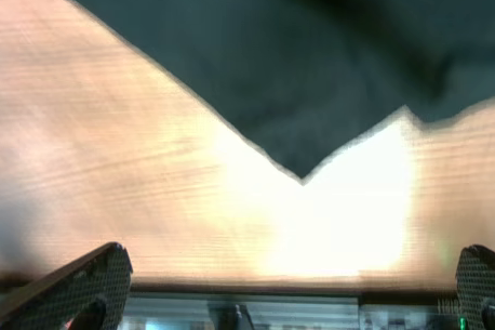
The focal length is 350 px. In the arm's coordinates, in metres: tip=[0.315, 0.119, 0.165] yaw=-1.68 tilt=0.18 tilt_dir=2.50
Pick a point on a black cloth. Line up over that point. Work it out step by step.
Black cloth: pixel (316, 33)
Going straight down, the gripper lands at: (317, 54)
Error right in the picture ≈ -0.002 m
Error up in the picture ≈ 0.014 m
Picture right, in the arm's axes = (cos(yaw), sin(yaw)) = (cos(-1.68), sin(-1.68)) = (-0.109, -0.994)
Picture up, in the arm's axes = (-sin(yaw), cos(yaw)) = (0.994, -0.109)
Move = error right × picture right + error up × picture up = -0.002 × (-0.109, -0.994) + 0.014 × (0.994, -0.109) = (0.014, 0.000) m
Target = tip + move = (0.315, 0.119) + (0.014, 0.000) = (0.329, 0.119) m
Distance to move = √(0.014² + 0.000²) = 0.014 m
Lined up already (within 0.02 m)? 0.014 < 0.02, so yes
